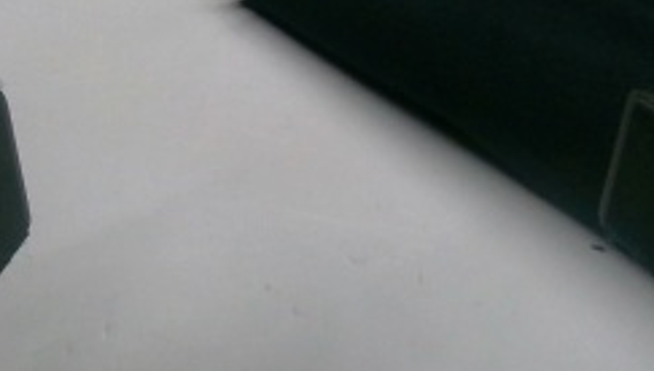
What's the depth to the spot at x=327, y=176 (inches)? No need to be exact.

7 inches

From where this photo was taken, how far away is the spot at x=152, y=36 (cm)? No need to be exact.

22 centimetres

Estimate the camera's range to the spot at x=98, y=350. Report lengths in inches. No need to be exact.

5 inches

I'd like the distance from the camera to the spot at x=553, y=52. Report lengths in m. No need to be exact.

0.21 metres

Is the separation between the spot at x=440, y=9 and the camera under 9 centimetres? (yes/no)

no

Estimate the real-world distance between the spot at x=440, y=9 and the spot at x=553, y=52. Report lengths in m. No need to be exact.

0.04 metres

